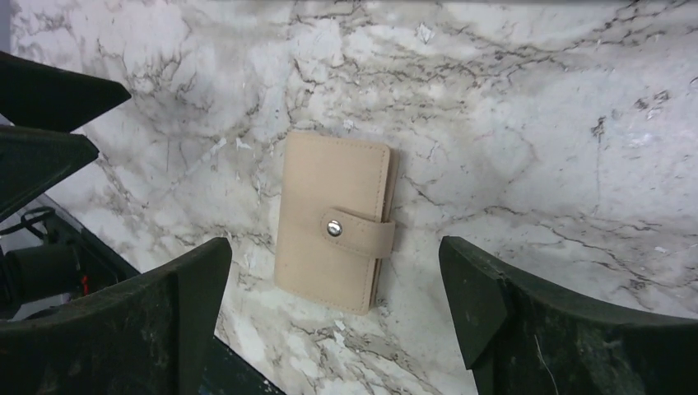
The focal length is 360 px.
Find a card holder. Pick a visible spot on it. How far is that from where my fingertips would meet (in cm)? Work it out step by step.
Where the fingertips would meet: pixel (335, 244), depth ≈ 14.9 cm
Card holder: pixel (340, 170), depth ≈ 21.5 cm
Ahead = object depth - fingertip depth = 21.5 - 14.9 = 6.6 cm
Right of the fingertips ≈ 0.0 cm
Down from the fingertips ≈ -3.6 cm
Distance = sqrt(ahead^2 + right^2 + down^2) = sqrt(6.6^2 + 0.0^2 + (-3.6)^2) = 7.5 cm
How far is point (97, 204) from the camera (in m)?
0.41
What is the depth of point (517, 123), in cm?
17.5
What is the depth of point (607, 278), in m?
0.16
